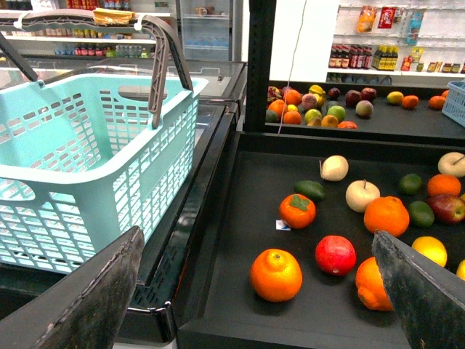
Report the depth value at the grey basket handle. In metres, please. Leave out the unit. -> 0.310
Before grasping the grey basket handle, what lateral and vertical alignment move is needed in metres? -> left by 0.195, up by 0.063
